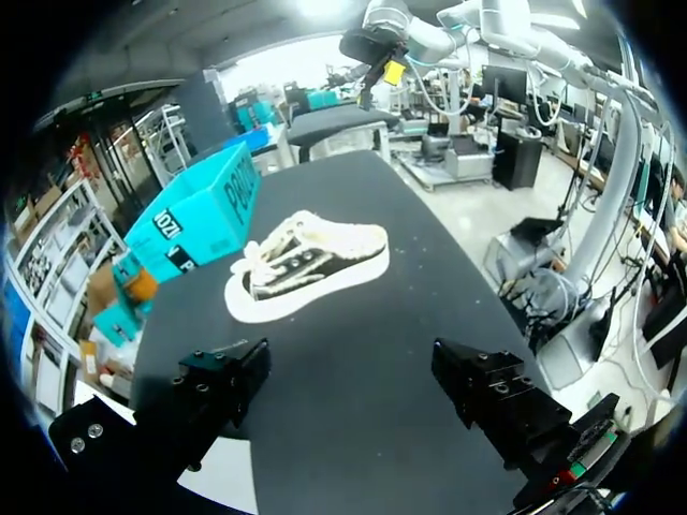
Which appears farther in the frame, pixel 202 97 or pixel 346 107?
pixel 346 107

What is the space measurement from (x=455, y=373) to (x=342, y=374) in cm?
19.4

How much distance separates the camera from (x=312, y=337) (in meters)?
0.287

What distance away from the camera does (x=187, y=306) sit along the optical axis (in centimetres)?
36.2

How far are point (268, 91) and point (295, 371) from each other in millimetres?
5630

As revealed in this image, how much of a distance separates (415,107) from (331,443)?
4.374 meters

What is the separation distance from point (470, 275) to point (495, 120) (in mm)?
2355

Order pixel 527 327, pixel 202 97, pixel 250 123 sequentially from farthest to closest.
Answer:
pixel 250 123, pixel 202 97, pixel 527 327

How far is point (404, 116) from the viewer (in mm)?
2837

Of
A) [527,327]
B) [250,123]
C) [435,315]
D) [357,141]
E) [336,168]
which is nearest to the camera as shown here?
[435,315]

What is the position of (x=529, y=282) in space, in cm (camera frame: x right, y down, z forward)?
(77.8, 8.1, 75.7)

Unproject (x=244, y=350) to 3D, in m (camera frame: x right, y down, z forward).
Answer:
(-0.044, 0.036, 0.083)

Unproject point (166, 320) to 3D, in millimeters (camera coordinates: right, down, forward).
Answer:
(-378, 116, 345)

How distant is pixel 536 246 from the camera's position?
32.54 inches

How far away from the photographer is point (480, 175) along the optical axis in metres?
1.771

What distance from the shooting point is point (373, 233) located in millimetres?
337

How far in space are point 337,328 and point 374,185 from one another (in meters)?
0.385

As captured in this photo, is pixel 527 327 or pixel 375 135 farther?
pixel 375 135

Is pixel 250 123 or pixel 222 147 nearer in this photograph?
pixel 222 147

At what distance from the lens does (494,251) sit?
0.956 meters

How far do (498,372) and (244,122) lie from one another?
2096 mm

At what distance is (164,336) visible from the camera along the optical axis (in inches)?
12.48

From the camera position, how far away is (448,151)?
174.6 cm
